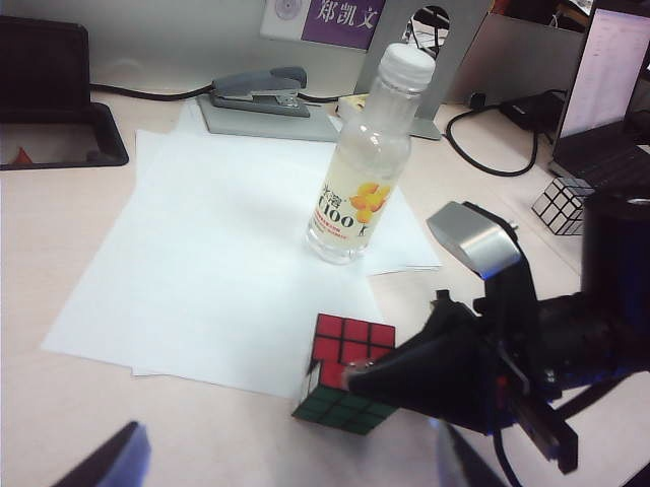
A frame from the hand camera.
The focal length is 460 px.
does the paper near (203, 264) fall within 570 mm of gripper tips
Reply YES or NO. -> YES
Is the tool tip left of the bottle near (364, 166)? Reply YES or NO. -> YES
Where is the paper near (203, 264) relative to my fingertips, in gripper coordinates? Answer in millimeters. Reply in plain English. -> The hand-frame displacement from the fingertips to the paper near (203, 264) is 107 mm to the left, 131 mm down and 278 mm forward.
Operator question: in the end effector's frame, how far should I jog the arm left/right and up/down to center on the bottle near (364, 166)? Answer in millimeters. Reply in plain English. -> In the tool frame, pointing the fingers straight at the bottle near (364, 166) calls for a shift of 31 mm to the right and 48 mm down.
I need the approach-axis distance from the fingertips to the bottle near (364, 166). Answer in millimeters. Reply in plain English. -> Ignoring sideways offset, the bottle near (364, 166) is ahead of the fingertips along the gripper's axis by 299 mm.
